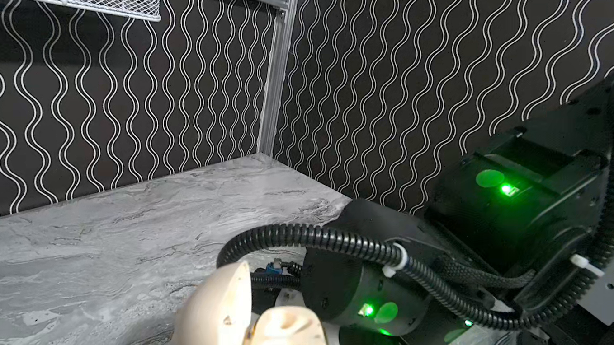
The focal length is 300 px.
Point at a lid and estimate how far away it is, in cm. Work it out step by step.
Position in the image: (211, 321)
Opposite edges: (175, 317), (245, 333)
Apparent span = sqrt((245 - 175)^2 + (333 - 317)^2) = 72 px
True span: about 1.8 cm
Depth = focal length * true span / apparent span = 300 * 1.8 / 72 = 7.5 cm
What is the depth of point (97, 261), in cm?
44.5
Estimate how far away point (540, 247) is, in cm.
16.1
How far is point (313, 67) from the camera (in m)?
0.84
